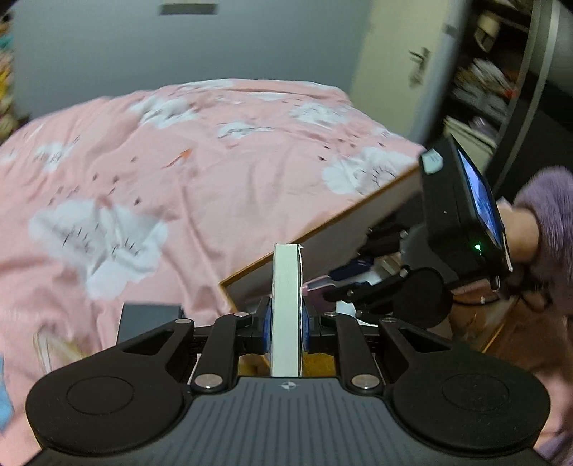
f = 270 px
The additional distance from the camera to pixel (178, 208), beyond pixel (451, 218), is 28.9cm.
